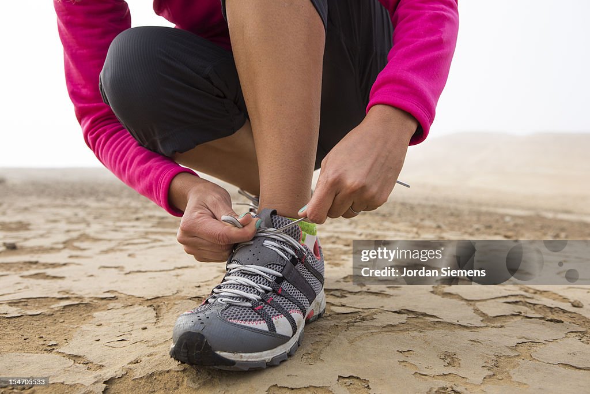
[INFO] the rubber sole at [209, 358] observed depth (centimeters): 53.9
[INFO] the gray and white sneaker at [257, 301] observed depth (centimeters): 58.5
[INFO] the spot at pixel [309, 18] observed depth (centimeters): 60.5
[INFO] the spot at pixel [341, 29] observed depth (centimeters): 78.3
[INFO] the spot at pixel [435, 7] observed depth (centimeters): 60.4
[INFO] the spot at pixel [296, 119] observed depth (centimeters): 60.2
